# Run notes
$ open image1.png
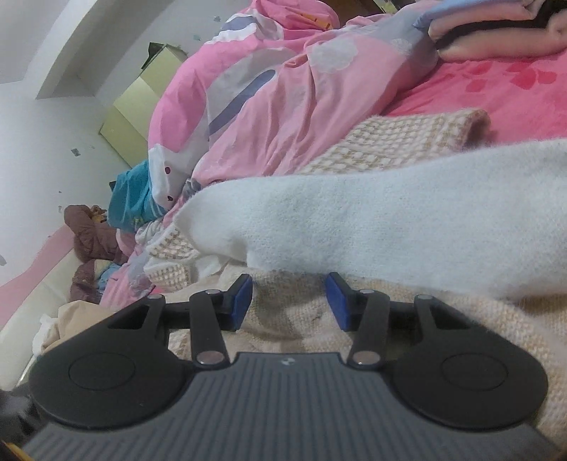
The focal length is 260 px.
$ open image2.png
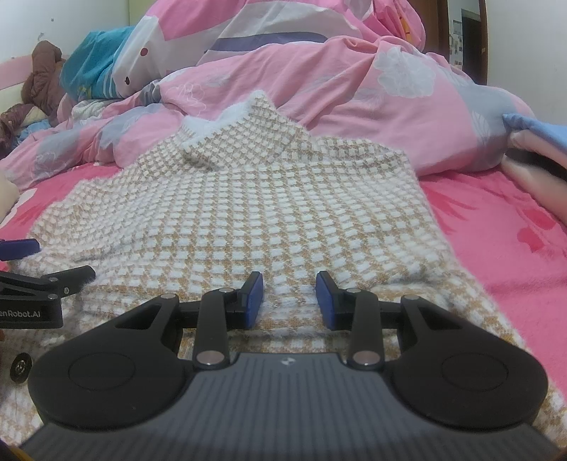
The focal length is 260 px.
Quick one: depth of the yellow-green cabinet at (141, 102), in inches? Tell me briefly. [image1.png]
Around 75.5 inches.

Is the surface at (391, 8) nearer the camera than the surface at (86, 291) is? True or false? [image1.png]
False

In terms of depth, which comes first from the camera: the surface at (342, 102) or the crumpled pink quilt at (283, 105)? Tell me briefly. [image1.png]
That would be the surface at (342, 102).

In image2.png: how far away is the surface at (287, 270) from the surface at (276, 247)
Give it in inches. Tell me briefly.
0.8 inches

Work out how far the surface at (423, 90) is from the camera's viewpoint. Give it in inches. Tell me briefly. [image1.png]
Somewhere near 14.4 inches.

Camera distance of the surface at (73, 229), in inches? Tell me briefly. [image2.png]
Depth: 7.9 inches.

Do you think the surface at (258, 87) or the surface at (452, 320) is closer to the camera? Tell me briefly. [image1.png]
Looks like the surface at (452, 320).

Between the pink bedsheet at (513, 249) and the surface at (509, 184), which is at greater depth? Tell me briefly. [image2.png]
The surface at (509, 184), it's more distant.

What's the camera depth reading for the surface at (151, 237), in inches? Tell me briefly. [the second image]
The camera is 6.9 inches from the surface at (151, 237).

